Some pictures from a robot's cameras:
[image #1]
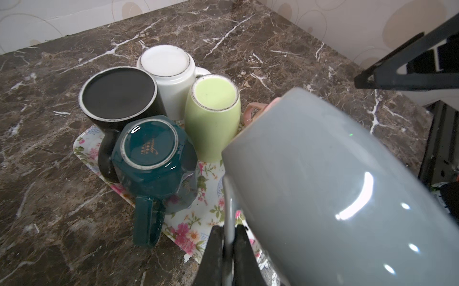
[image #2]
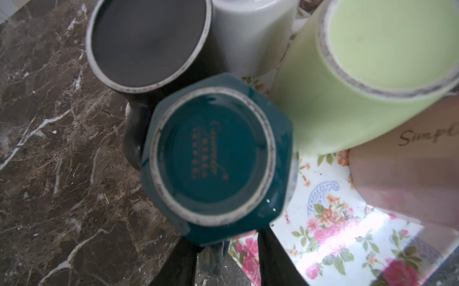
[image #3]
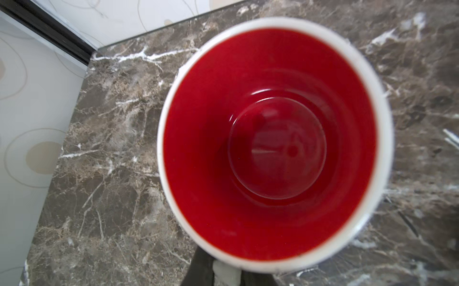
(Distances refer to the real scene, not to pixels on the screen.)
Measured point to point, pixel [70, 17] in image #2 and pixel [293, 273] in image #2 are 38.6 cm apart.
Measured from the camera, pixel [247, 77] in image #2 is 18.0 cm away.
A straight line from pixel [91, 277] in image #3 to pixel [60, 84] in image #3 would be 34.6 cm long.
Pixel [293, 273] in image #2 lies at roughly 6.1 cm from the camera.
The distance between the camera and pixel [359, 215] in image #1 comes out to 6.0 cm.
